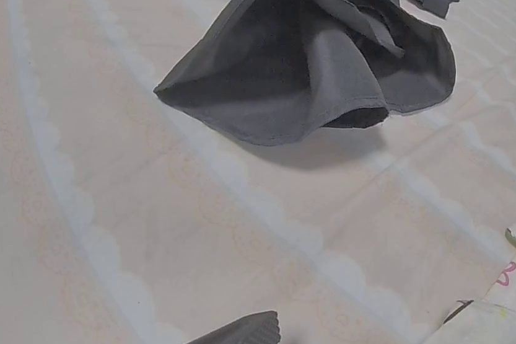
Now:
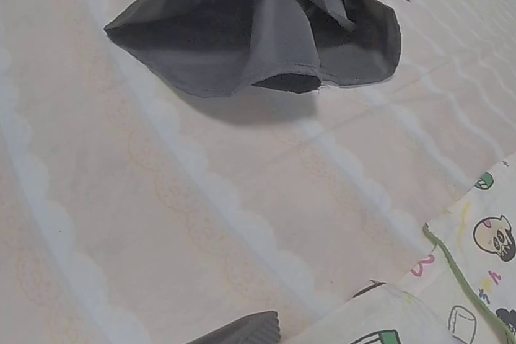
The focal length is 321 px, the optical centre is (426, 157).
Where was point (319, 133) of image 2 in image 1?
[392, 163]
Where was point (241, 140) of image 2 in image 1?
[317, 184]
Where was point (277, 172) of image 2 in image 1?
[359, 211]
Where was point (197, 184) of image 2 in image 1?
[280, 236]
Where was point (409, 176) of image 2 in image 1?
[490, 195]
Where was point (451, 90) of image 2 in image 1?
[508, 100]
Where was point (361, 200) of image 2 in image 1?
[449, 227]
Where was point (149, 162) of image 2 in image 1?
[226, 221]
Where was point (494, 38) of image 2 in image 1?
out of view
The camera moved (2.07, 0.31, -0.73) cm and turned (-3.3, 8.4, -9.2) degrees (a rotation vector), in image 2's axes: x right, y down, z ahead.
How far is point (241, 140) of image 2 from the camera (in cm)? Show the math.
In image 1: (317, 184)
Lens distortion: too large to triangulate
Depth by eye ≈ 17.2 cm
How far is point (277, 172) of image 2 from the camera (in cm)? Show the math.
In image 1: (359, 211)
Lens distortion: too large to triangulate
Depth by eye ≈ 17.6 cm
